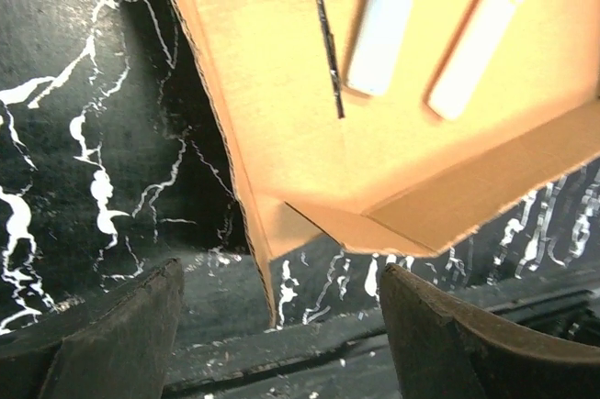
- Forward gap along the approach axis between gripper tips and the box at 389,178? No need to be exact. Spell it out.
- ninety-six millimetres
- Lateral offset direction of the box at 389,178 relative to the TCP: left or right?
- right
